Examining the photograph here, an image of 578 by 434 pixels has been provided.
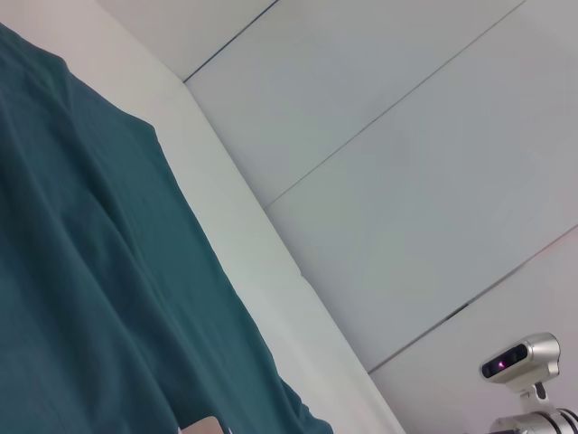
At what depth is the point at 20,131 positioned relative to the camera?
1.436 ft

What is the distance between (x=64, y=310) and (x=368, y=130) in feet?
2.83

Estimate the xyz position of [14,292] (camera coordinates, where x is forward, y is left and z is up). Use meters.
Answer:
(0.303, 0.146, -0.039)

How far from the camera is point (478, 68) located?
1.03 metres

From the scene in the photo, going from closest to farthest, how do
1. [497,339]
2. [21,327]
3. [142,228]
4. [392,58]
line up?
1. [21,327]
2. [142,228]
3. [497,339]
4. [392,58]

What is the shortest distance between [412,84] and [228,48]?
0.45 m

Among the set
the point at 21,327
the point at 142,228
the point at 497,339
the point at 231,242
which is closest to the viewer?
the point at 21,327

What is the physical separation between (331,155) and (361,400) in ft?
1.66

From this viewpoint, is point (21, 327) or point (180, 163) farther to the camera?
point (180, 163)

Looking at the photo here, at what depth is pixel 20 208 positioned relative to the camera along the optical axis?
0.34 m

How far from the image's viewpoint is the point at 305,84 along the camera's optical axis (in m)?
1.18

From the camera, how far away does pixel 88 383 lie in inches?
11.59

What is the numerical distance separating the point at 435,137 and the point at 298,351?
21.35 inches

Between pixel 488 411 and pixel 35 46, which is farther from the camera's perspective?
pixel 488 411

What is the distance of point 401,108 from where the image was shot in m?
1.07

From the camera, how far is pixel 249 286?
27.01 inches

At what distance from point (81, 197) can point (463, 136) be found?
29.96 inches

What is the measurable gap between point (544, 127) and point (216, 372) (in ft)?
2.53

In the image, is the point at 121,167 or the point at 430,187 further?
the point at 430,187

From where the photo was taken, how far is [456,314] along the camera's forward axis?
3.054ft

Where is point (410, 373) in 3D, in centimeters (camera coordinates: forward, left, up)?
(93.5, -21.5, -25.8)

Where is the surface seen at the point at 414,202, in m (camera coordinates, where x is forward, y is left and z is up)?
(1.014, -0.243, 0.035)

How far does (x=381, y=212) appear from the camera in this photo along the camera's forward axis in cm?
103.4
